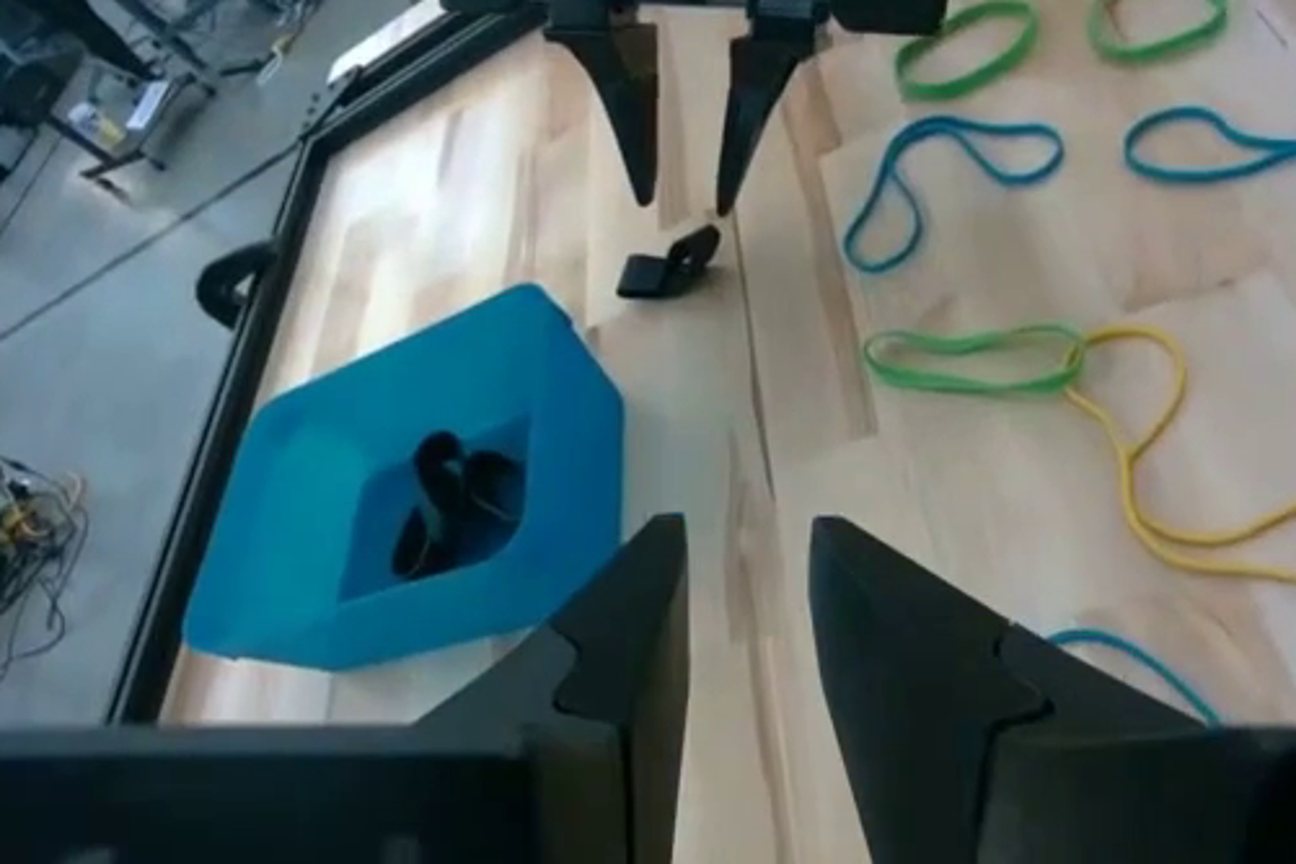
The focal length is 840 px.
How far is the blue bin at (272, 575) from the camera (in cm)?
35.4
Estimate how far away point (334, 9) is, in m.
3.692
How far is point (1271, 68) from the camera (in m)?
0.293
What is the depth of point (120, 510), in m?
2.428
